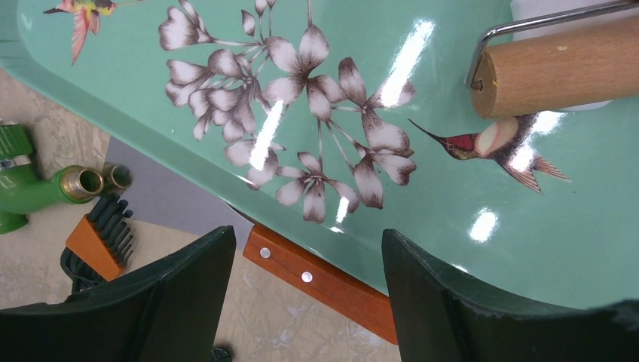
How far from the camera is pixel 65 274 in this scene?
0.848 ft

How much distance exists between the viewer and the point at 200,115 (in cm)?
20.5

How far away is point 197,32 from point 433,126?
0.500 ft

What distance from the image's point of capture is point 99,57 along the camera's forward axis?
21.5 cm

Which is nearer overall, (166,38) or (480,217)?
(480,217)

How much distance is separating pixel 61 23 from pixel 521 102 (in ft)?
0.923

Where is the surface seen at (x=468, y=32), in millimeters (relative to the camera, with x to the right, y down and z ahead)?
(73, -77, 164)

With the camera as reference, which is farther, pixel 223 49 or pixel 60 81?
pixel 60 81

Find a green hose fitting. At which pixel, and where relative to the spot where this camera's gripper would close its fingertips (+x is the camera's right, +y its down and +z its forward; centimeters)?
(30, 185), offset (-20.1, -2.3, 7.9)

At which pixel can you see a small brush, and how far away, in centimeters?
(102, 237), 23.1 centimeters

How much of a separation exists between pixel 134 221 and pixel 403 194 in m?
0.192

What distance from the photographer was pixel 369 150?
0.185 metres

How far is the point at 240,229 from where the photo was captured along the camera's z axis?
215 millimetres

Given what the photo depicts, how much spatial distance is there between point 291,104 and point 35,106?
0.202 meters

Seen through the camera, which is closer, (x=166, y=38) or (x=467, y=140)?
(x=467, y=140)

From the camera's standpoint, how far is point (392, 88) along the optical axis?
17.7 cm

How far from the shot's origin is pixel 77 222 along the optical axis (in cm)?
24.7

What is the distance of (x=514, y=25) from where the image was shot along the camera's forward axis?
132mm

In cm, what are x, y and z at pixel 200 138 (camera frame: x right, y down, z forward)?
(-8.0, -2.9, 20.7)

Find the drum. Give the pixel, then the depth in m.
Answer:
(561, 68), 0.122 m
